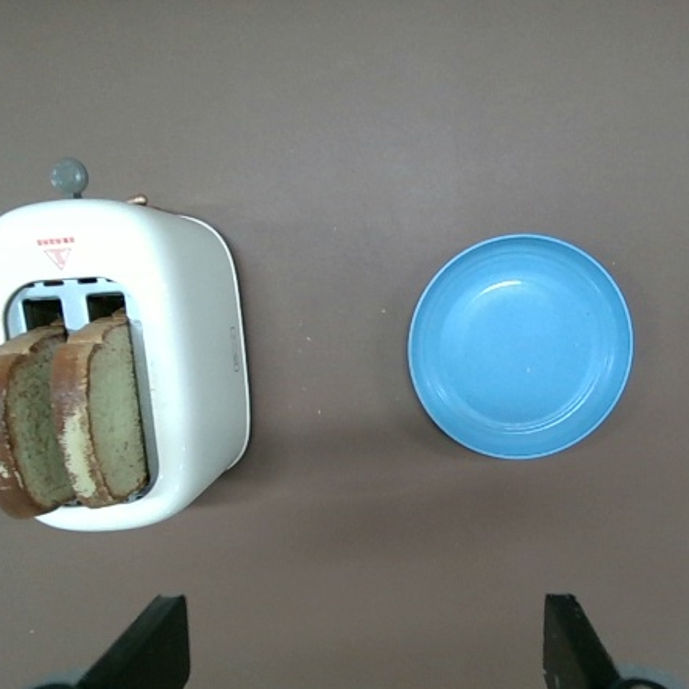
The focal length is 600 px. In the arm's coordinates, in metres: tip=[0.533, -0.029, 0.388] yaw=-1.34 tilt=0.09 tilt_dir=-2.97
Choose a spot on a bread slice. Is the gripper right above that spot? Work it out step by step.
Bread slice: pixel (19, 451)
Spot straight below the gripper: (397, 371)
Gap right in the image ≈ -0.207 m
Gap up in the image ≈ -0.004 m
Image right, in the arm's axes = (cos(yaw), sin(yaw)) = (cos(-1.34), sin(-1.34)) = (0.229, -0.973)
Image up, in the arm's axes = (-sin(yaw), cos(yaw)) = (0.973, 0.229)
Move = gap right · image right + gap up · image up = -0.207 · (0.229, -0.973) + (-0.004) · (0.973, 0.229) = (-0.051, 0.200) m
New position = tip + move = (0.533, -0.029) + (-0.051, 0.200) = (0.482, 0.171) m
Distance to move = √((-0.051)² + 0.200²) = 0.206 m
Lined up (within 0.02 m)? 0.206 ≥ 0.02, so no
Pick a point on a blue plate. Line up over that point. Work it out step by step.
Blue plate: pixel (520, 338)
Spot straight below the gripper: (397, 371)
Gap right in the image ≈ 0.112 m
Gap up in the image ≈ 0.029 m
Image right, in the arm's axes = (cos(yaw), sin(yaw)) = (cos(-1.34), sin(-1.34)) = (0.229, -0.973)
Image up, in the arm's axes = (-sin(yaw), cos(yaw)) = (0.973, 0.229)
Move = gap right · image right + gap up · image up = 0.112 · (0.229, -0.973) + 0.029 · (0.973, 0.229) = (0.054, -0.102) m
New position = tip + move = (0.533, -0.029) + (0.054, -0.102) = (0.587, -0.131) m
Distance to move = √(0.054² + (-0.102)²) = 0.115 m
Lined up already (within 0.02 m)? 0.115 ≥ 0.02, so no
